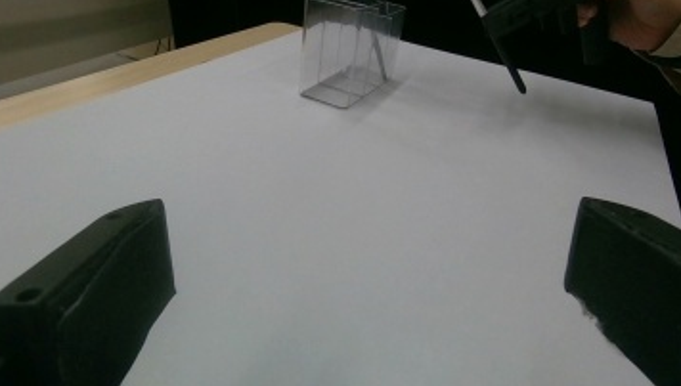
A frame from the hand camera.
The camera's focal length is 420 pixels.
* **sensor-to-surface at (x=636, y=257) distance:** 80 millimetres
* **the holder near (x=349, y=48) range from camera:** 397 millimetres
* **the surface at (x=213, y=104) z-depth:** 407 millimetres
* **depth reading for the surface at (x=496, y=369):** 209 millimetres
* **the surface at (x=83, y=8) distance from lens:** 1439 millimetres
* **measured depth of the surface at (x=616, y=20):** 420 millimetres
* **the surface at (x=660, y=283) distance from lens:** 75 millimetres
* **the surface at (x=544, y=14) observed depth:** 401 millimetres
